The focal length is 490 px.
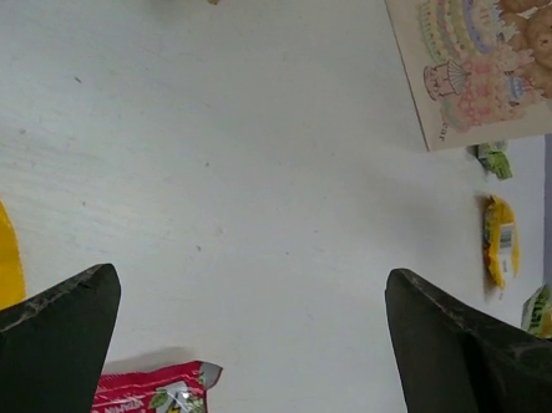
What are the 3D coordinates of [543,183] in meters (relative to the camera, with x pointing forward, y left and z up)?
(0.806, -0.439, 0.037)

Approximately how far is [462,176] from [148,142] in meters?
0.42

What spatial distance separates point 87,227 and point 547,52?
40.4 centimetres

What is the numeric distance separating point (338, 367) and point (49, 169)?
0.28 metres

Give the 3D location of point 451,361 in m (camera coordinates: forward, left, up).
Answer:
(0.095, -0.034, -0.030)

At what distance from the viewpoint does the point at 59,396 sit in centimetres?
10.8

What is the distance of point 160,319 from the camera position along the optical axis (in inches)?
11.44

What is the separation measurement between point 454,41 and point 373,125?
0.376 feet

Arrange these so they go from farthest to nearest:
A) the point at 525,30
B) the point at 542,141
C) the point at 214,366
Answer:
the point at 542,141
the point at 525,30
the point at 214,366

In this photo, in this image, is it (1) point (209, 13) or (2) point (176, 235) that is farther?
(1) point (209, 13)

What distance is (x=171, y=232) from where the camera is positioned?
30.1 cm

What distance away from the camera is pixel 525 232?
0.73 m

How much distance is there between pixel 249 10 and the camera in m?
0.36

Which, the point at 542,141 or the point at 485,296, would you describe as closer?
the point at 485,296

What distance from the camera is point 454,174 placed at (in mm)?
575

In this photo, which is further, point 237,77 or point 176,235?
point 237,77

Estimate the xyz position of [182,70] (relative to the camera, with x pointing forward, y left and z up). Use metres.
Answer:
(0.315, 0.060, 0.087)

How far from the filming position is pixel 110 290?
0.14 meters

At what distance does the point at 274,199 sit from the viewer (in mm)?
366

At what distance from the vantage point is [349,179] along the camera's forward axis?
17.04 inches

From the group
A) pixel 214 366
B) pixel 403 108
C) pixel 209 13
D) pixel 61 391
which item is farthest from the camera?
pixel 403 108

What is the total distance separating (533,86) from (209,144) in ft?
1.02

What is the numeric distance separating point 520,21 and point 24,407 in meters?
0.47
